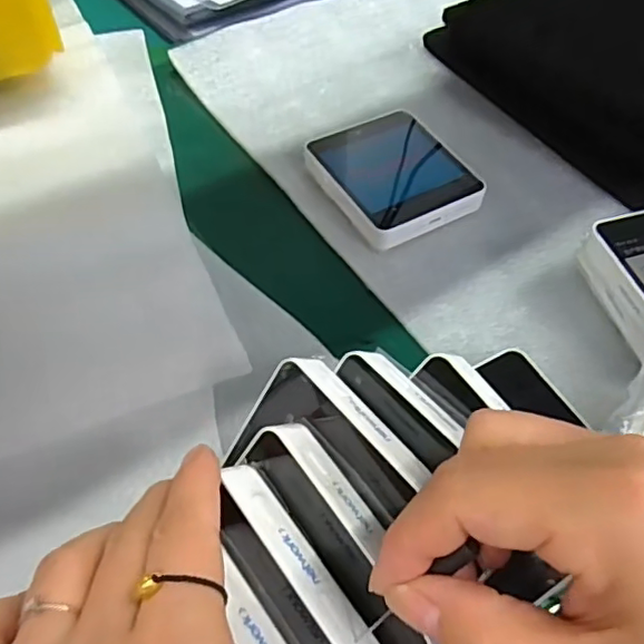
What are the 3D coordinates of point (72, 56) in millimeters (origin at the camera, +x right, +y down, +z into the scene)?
(-178, -191, 475)

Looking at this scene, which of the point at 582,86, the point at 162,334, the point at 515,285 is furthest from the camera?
the point at 582,86

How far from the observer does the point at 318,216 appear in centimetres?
40.2

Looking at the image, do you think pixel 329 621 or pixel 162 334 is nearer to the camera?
pixel 329 621

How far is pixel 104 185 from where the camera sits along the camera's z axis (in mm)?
383

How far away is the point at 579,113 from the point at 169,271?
0.937 feet

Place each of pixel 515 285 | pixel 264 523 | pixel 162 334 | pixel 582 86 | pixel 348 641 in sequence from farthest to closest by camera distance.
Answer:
pixel 582 86, pixel 515 285, pixel 162 334, pixel 264 523, pixel 348 641

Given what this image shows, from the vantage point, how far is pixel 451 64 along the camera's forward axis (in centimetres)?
49.8

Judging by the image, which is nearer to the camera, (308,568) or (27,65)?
(308,568)

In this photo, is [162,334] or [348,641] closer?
[348,641]

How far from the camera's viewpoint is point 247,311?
34.3 cm

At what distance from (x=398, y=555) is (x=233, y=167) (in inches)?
12.43

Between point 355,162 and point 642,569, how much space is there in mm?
319

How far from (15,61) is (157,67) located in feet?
0.352

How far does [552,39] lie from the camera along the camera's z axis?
0.416m

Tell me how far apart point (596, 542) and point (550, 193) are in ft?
1.066

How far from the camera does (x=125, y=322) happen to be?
1.097 ft

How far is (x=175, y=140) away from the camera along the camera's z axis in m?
0.440

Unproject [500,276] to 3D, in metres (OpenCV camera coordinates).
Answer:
(0.108, -0.027, 0.371)

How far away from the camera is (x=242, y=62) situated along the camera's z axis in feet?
1.626

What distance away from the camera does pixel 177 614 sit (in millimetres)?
161

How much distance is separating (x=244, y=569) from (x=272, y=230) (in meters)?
0.233

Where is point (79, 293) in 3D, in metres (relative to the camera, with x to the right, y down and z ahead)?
(-0.127, -0.015, 0.343)
